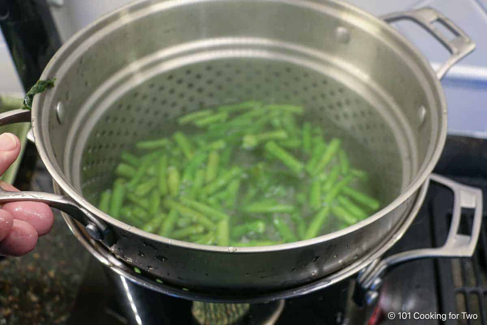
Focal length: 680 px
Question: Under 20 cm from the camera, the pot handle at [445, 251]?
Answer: nope

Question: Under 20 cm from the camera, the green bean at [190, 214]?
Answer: nope

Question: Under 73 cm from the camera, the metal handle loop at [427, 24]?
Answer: yep

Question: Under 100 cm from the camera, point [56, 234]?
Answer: yep

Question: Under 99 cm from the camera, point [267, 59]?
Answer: yep

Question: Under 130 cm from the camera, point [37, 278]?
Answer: yep

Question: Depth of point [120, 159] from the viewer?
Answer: about 50.1 cm

